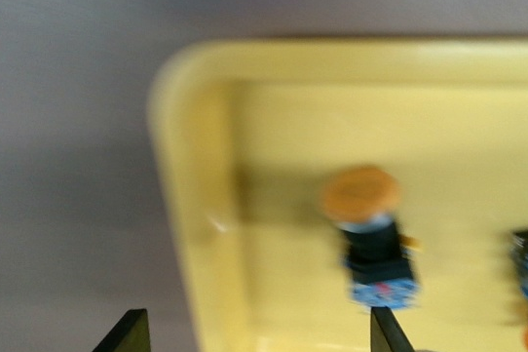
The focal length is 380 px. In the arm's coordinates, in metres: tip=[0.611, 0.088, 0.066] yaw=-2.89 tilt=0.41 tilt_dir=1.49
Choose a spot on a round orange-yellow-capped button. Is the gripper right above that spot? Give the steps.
Round orange-yellow-capped button: pixel (363, 192)
Spot straight below the gripper: (280, 224)
Offset right in the picture ≈ 0.044 m
Offset up in the picture ≈ 0.034 m
Picture right, in the arm's axes = (cos(yaw), sin(yaw)) = (cos(-2.89), sin(-2.89)) = (-0.969, -0.249)
Picture up, in the arm's axes = (-sin(yaw), cos(yaw)) = (0.249, -0.969)
Move = offset right × picture right + offset up × picture up = 0.044 × (-0.969, -0.249) + 0.034 × (0.249, -0.969) = (-0.034, -0.044) m
Target = tip + move = (0.611, 0.088) + (-0.034, -0.044) = (0.577, 0.044) m
Length of the move = √((-0.034)² + (-0.044)²) = 0.056 m
Lined up (within 0.02 m)? 0.056 ≥ 0.02, so no
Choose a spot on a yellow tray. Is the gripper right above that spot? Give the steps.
Yellow tray: pixel (480, 126)
Spot straight below the gripper: (280, 224)
Offset right in the picture ≈ 0.096 m
Offset up in the picture ≈ 0.066 m
Picture right, in the arm's axes = (cos(yaw), sin(yaw)) = (cos(-2.89), sin(-2.89)) = (-0.969, -0.249)
Picture up, in the arm's axes = (-sin(yaw), cos(yaw)) = (0.249, -0.969)
Move = offset right × picture right + offset up × picture up = 0.096 × (-0.969, -0.249) + 0.066 × (0.249, -0.969) = (-0.077, -0.088) m
Target = tip + move = (0.611, 0.088) + (-0.077, -0.088) = (0.534, 0.000) m
Length of the move = √((-0.077)² + (-0.088)²) = 0.117 m
Lined up (within 0.02 m)? 0.117 ≥ 0.02, so no
